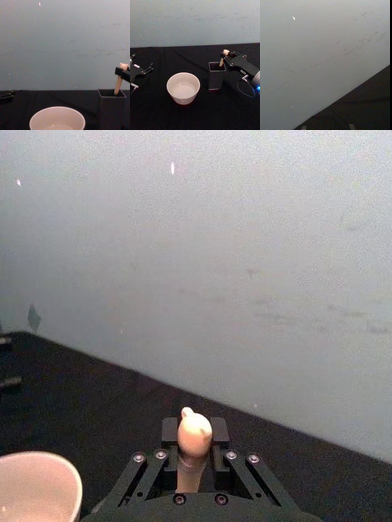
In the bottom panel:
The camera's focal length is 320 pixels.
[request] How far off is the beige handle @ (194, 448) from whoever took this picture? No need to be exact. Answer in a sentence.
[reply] I'd estimate 6 in.
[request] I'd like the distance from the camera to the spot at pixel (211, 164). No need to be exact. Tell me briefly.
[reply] Maybe 17 in.
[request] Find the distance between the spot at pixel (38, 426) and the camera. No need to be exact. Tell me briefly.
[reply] Close to 18 in.
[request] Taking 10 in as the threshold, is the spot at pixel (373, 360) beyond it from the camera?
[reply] Yes
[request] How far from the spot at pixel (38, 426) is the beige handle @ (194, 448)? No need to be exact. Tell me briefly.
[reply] roughly 16 in
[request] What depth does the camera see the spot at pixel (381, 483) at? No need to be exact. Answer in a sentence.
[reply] The depth is 14 in.
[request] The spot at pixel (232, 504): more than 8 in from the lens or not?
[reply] No
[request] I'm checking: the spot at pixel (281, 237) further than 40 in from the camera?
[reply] No
